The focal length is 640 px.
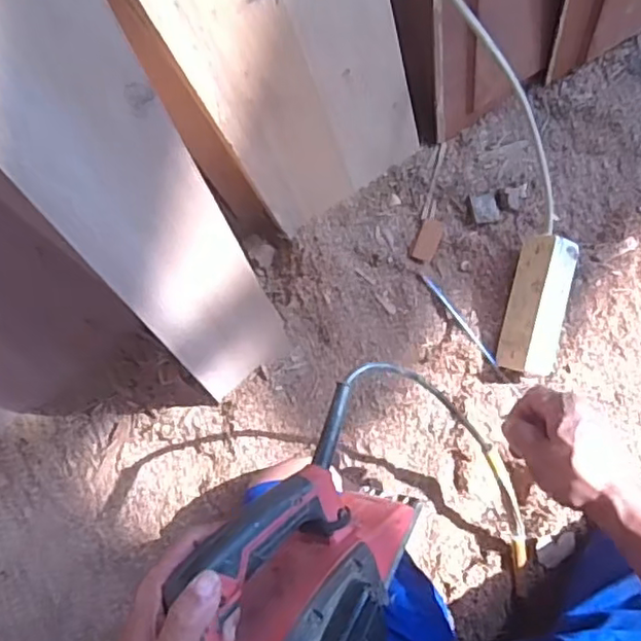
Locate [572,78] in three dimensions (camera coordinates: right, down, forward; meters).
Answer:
(0.312, -0.297, 0.775)

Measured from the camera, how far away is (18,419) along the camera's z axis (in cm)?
75.1

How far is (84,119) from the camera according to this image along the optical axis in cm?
41.0

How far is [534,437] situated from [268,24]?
1.310 ft

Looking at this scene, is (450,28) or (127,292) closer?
(127,292)

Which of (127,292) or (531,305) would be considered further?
(531,305)

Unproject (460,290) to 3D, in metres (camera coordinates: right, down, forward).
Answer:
(0.167, -0.035, 0.747)

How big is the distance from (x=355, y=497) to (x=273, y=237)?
0.339 meters

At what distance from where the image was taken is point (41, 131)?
0.403 meters

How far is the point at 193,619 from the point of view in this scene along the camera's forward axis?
15.83 inches

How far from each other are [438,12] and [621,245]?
0.335 m

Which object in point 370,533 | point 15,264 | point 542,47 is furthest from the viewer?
point 542,47

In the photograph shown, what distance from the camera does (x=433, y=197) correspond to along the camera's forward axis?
30.25 inches

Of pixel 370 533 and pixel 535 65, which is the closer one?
pixel 370 533

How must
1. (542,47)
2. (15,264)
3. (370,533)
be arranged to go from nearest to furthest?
(370,533), (15,264), (542,47)

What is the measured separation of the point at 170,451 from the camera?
0.734 meters

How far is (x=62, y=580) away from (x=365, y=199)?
0.543 metres

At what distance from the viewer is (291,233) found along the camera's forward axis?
745 millimetres

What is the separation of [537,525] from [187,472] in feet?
1.279

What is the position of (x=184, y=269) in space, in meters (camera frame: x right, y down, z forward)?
(-0.111, -0.042, 0.549)

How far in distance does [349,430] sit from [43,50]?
47.1 cm

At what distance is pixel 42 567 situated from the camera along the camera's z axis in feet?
2.386

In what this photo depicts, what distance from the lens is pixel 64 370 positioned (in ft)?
2.458
